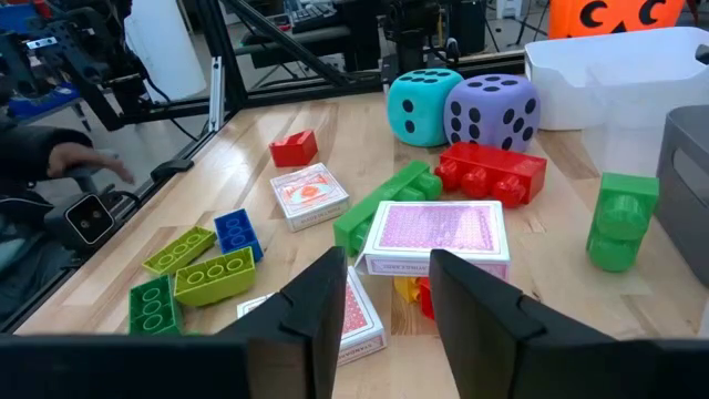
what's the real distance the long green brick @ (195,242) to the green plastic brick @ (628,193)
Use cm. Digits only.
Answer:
35.5
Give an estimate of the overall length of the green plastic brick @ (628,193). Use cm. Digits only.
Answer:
6.7
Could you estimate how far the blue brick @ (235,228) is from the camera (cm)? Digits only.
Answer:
34.0
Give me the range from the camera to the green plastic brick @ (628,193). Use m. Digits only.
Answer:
0.234
